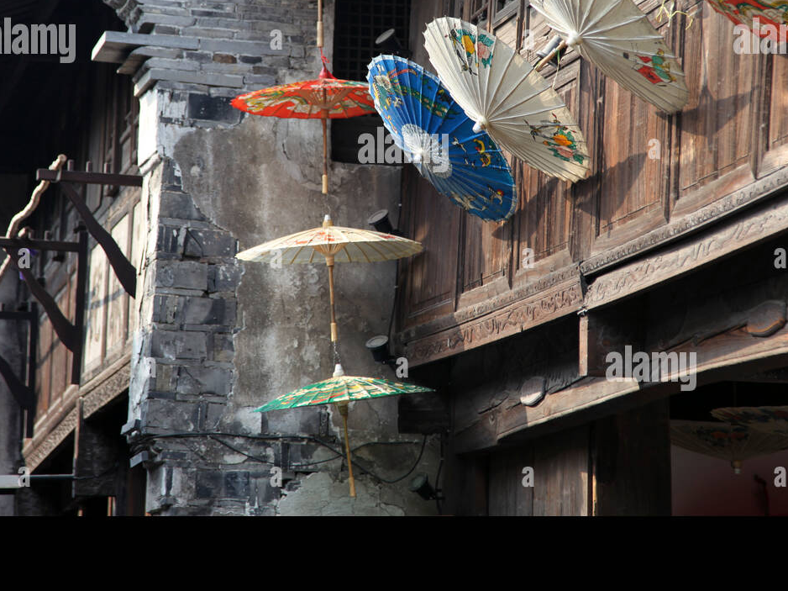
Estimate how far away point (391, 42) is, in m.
12.352
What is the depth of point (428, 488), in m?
11.453
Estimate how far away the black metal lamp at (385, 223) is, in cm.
1164.1
